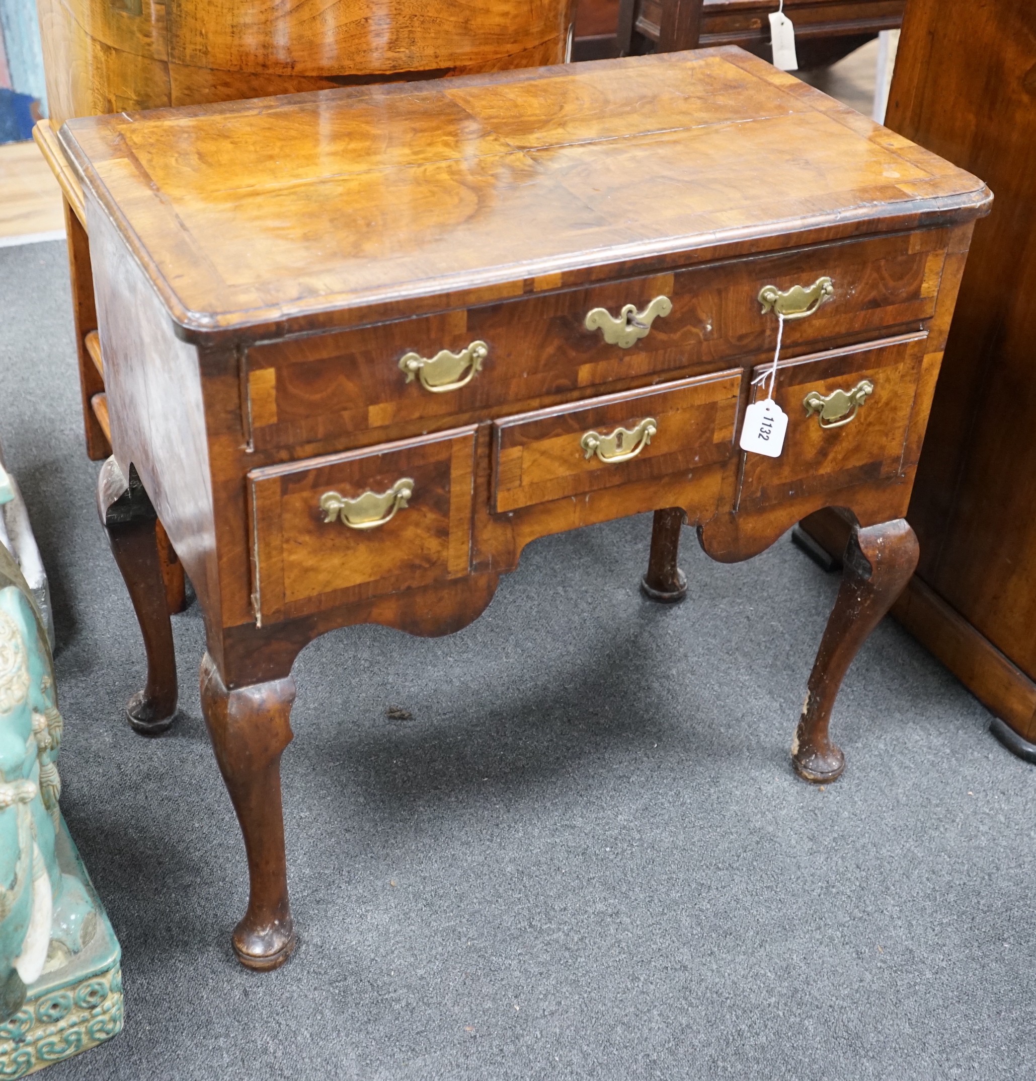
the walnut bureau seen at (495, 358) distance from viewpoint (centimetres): 181.3
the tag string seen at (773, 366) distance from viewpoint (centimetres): 194.4
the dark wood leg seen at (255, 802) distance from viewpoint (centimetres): 195.7
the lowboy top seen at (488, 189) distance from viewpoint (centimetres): 190.1
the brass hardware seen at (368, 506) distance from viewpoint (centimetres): 182.4
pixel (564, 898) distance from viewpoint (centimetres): 217.8
